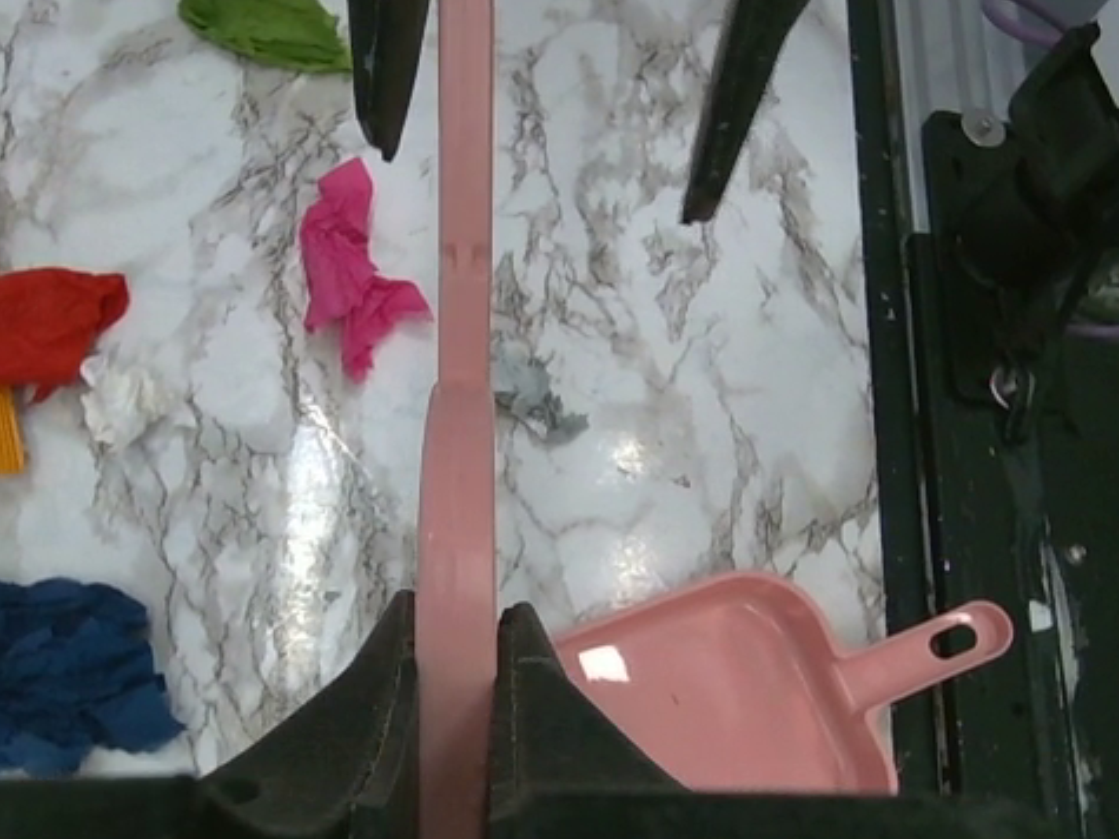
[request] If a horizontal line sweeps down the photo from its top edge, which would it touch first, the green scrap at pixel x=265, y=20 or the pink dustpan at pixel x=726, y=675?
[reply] the green scrap
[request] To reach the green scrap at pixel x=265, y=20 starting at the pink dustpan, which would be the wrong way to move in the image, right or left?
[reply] right
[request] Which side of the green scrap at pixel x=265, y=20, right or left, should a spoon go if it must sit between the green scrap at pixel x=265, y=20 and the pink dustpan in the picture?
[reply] right
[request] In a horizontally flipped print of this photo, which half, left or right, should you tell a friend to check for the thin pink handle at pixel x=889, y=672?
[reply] left
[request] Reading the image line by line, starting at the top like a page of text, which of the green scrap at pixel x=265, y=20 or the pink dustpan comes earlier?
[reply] the green scrap
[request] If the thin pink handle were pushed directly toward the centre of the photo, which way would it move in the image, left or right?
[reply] left
